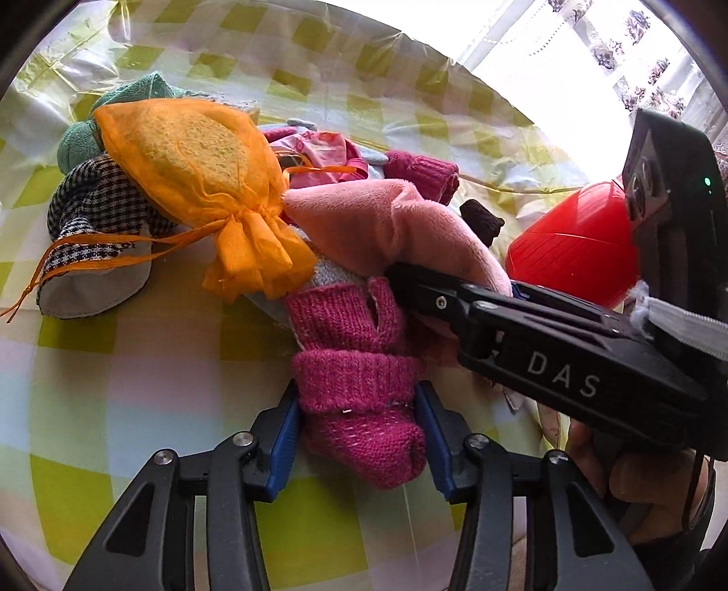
Depth of the spot at (390, 448) from the viewer?
A: 3.6 inches
B: 6.2 inches
C: 2.1 inches
Answer:
A
For the spot at (174, 308) and the spot at (576, 281), whose distance to the camera is larger?
A: the spot at (174, 308)
B: the spot at (576, 281)
Answer:
B
Give me the depth of the spot at (392, 344).
A: 8.9 inches
B: 2.1 inches
C: 18.3 inches
D: 4.3 inches
Answer:
D
I'm trying to figure out if the spot at (366, 265) or the spot at (468, 308) is closer to the camera. Which?
A: the spot at (366, 265)
B: the spot at (468, 308)
Answer:
B
Tell me how far it is between the magenta knit sock seen at (359, 386) and the spot at (468, 308).
A: 1.2 inches
B: 1.8 inches
Answer:
B
